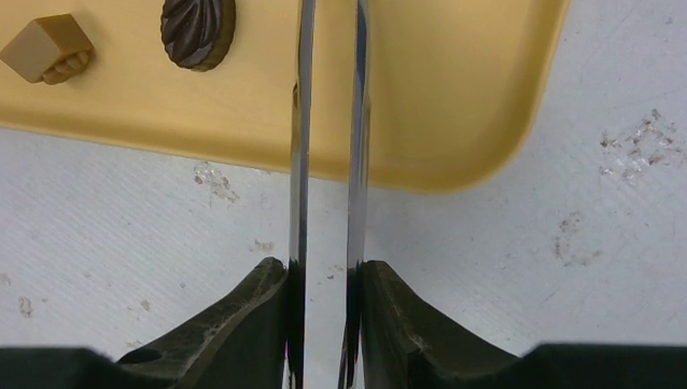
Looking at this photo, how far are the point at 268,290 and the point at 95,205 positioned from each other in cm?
13.2

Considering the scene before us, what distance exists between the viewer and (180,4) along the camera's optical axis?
0.16 m

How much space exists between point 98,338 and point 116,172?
9.1cm

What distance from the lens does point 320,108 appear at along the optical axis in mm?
178

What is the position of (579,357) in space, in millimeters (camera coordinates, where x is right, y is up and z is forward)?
(17, -12, 33)

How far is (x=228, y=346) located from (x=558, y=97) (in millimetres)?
152

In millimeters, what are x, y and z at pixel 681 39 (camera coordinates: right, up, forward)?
(118, 54, 166)

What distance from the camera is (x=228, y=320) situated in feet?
0.29

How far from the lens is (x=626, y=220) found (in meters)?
0.19

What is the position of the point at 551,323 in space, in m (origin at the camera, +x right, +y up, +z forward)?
(0.093, -0.058, 0.208)

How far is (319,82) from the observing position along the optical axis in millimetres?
175

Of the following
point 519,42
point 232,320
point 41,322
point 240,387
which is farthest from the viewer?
point 41,322

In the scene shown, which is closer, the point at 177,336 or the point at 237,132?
the point at 177,336

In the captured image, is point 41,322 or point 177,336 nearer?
point 177,336

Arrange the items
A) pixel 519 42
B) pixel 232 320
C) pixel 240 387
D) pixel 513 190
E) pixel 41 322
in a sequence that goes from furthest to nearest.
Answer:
1. pixel 41 322
2. pixel 513 190
3. pixel 519 42
4. pixel 232 320
5. pixel 240 387

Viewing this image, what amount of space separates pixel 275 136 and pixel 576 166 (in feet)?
0.39

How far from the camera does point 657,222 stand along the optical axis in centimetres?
18.9

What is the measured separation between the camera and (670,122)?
0.17 meters

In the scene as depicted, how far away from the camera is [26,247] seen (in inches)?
8.32

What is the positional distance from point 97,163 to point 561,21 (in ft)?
0.61

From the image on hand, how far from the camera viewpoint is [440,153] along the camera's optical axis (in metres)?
0.18

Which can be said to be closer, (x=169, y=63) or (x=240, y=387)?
(x=240, y=387)

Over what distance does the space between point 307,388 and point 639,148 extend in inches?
7.10
